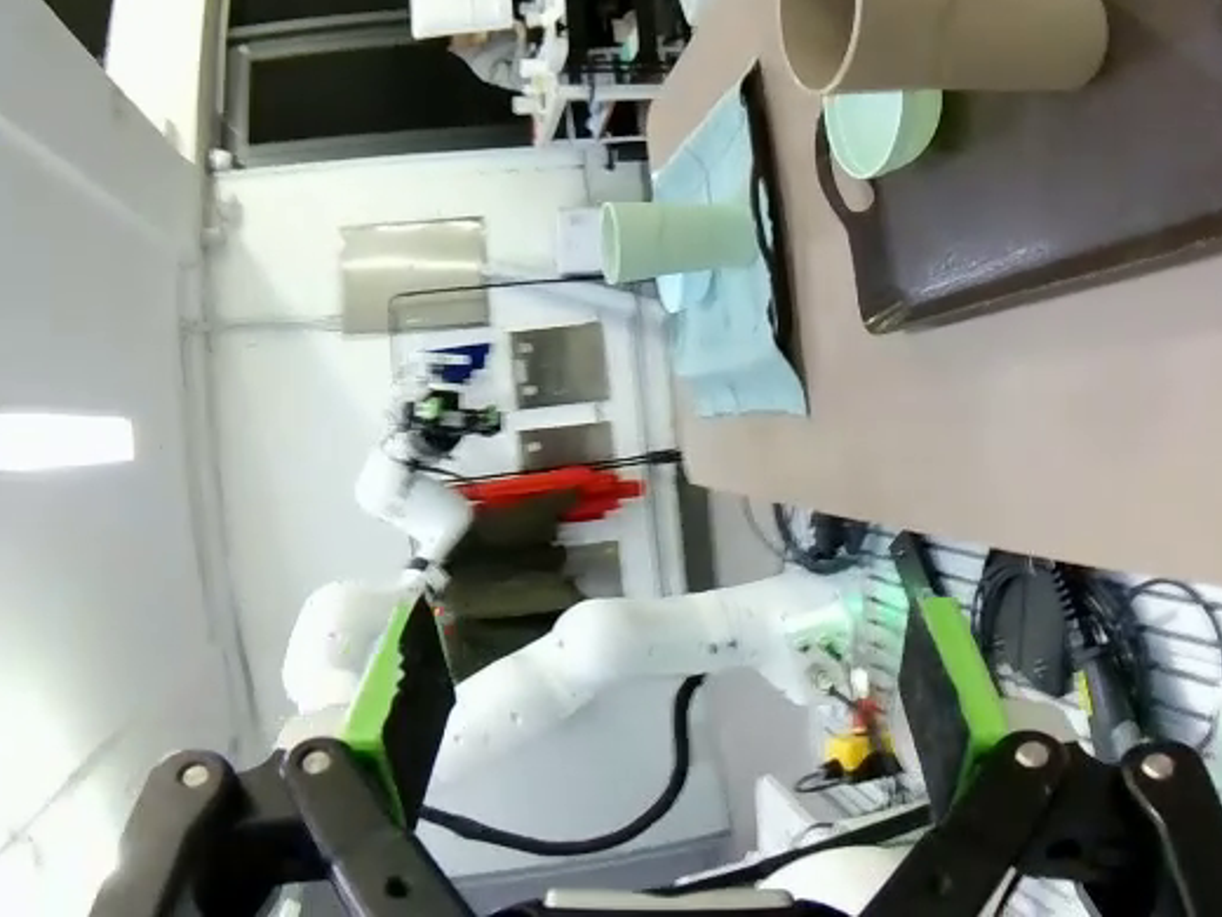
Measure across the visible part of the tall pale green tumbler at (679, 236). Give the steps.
True size ~ 6.8 cm
Endpoints: (679, 205), (679, 271)
Apparent size = 271 - 205 = 66 px
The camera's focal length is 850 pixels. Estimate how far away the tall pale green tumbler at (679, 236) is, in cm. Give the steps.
Depth = focal length * true size / apparent size = 850 * 6.8 / 66 = 87.6 cm
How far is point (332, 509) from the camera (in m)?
4.157
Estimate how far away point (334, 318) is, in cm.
420.7
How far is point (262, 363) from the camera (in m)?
4.103
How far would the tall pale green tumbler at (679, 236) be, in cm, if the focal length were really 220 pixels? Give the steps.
Depth = focal length * true size / apparent size = 220 * 6.8 / 66 = 22.7 cm
